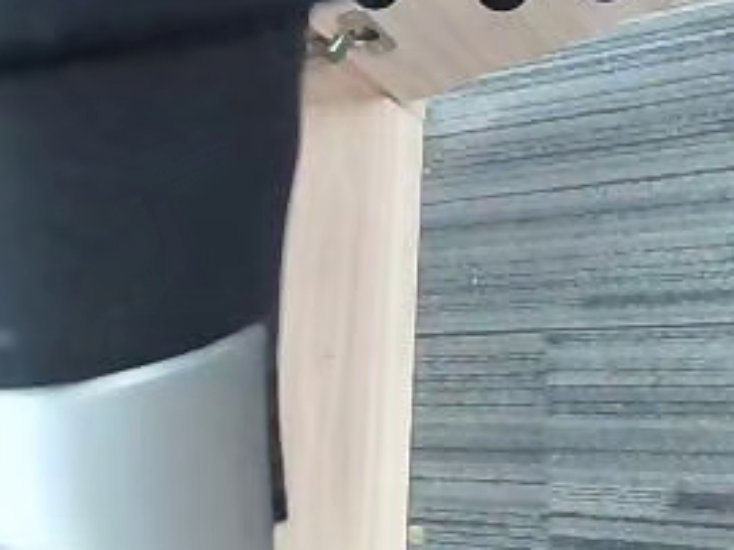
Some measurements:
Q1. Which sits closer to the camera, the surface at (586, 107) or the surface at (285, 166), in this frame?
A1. The surface at (285, 166).

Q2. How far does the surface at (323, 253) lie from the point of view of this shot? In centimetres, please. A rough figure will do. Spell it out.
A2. Seventy-one centimetres.

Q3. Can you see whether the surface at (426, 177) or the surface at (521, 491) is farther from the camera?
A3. The surface at (426, 177).

